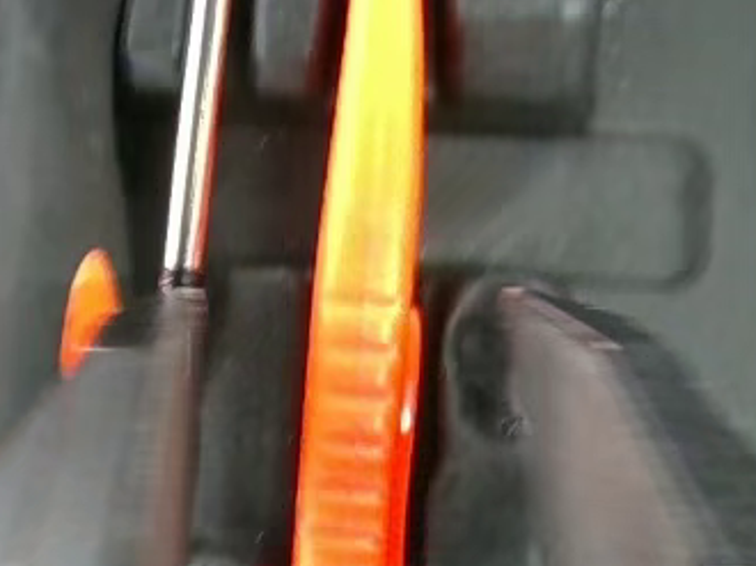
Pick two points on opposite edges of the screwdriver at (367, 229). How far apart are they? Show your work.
Physical span ≈ 1.0 cm
Endpoints: (321, 226), (417, 234)
Span in the image = √((417 − 321)² + (234 − 226)²) = 96 px
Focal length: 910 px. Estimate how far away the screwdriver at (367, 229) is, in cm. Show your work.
Distance = focal length × physical span / span in the image = 910 × 1.0 / 96 = 9.5 cm
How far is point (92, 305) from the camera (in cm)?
10.4
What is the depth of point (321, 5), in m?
0.104
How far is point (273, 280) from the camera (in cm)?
10.7
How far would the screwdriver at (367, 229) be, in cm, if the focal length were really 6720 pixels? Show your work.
Distance = focal length × physical span / span in the image = 6720 × 1.0 / 96 = 70.0 cm
